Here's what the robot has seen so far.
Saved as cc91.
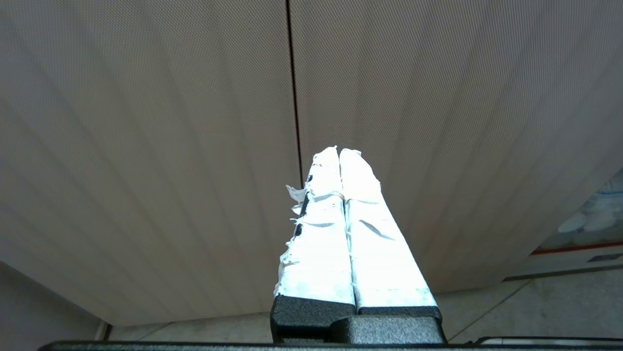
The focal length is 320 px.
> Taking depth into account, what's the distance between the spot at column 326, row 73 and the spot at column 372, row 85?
2.7 in.
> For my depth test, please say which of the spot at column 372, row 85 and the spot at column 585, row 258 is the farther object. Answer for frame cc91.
The spot at column 585, row 258.
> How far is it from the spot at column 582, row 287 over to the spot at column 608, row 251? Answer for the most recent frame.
4.2 in.
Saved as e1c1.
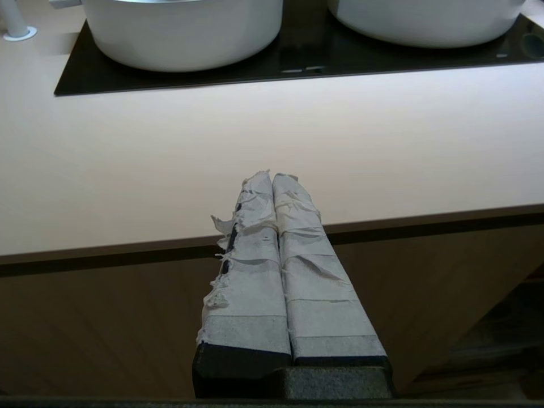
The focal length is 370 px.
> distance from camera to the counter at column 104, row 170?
16.1 in.
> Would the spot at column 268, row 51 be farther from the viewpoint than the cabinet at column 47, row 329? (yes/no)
Yes.
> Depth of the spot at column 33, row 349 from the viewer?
18.4 in.
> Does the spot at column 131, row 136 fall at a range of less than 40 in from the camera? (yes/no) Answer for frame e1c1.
Yes.
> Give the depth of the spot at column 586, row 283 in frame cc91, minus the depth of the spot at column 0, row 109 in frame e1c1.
10.3 in.
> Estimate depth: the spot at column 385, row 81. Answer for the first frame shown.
17.3 in.
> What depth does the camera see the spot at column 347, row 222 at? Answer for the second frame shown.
14.6 in.
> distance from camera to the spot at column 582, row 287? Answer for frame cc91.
29.1 in.
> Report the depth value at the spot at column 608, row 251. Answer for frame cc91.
27.4 in.
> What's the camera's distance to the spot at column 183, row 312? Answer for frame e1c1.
17.7 in.
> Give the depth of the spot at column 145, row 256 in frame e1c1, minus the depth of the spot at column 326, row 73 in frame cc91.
-2.3 in.
